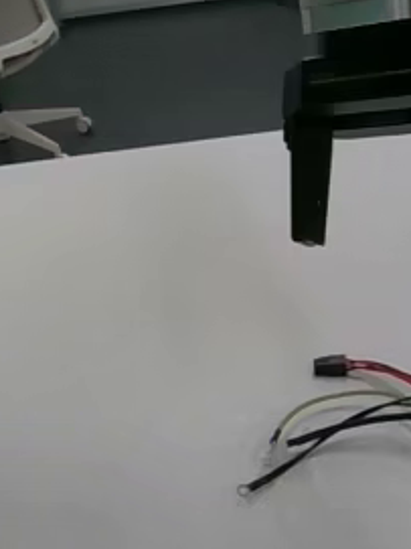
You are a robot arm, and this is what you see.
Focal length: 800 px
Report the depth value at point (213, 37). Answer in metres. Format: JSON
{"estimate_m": 4.358}
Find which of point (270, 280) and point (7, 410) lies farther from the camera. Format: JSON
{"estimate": "point (270, 280)"}
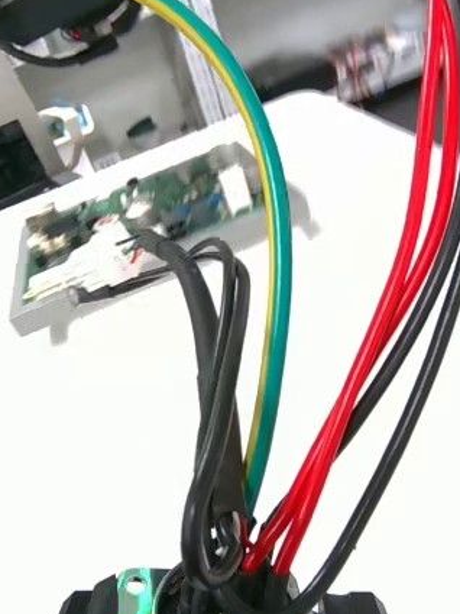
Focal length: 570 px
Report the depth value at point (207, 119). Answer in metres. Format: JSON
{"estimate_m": 2.578}
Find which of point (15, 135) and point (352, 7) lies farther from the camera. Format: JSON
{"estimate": "point (352, 7)"}
